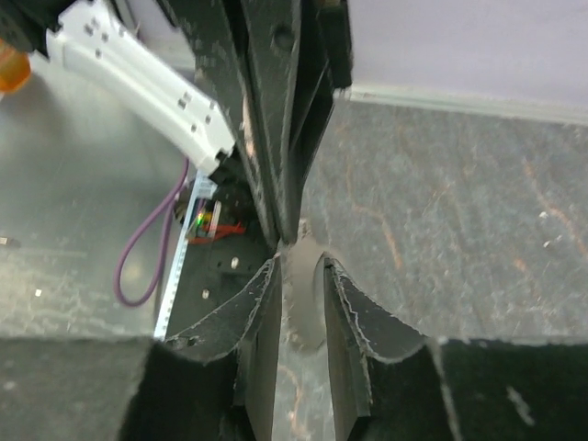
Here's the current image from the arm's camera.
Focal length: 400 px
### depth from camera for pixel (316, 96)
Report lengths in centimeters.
It's 18.8 centimeters away.

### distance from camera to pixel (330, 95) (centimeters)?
19.0 centimeters from the camera.

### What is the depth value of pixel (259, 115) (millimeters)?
It's 150 millimeters away.

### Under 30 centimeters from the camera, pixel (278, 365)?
No

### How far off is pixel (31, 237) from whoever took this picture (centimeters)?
Its depth is about 53.3 centimeters.

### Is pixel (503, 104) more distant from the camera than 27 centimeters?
Yes

